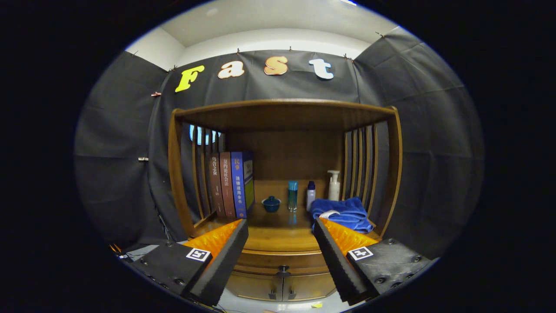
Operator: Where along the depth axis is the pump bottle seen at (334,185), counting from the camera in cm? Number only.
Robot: 52.3
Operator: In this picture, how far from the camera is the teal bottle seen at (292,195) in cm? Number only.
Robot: 52.9
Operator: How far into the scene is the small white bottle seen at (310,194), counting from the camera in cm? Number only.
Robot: 51.7
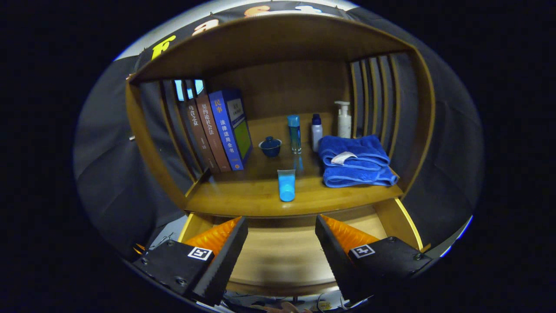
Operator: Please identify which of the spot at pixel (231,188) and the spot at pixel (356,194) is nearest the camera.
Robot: spot at pixel (356,194)
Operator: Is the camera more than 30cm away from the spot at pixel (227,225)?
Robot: nope
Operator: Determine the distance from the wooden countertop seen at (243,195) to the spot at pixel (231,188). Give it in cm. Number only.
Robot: 5.0
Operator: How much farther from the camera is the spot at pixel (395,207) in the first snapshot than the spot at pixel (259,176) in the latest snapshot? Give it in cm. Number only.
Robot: 32.1
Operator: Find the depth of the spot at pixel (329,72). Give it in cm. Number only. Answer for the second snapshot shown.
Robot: 39.0
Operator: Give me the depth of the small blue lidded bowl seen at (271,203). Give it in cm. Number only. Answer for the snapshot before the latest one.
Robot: 50.9
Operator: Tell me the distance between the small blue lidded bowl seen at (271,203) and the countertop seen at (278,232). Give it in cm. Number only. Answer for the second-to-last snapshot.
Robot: 15.4
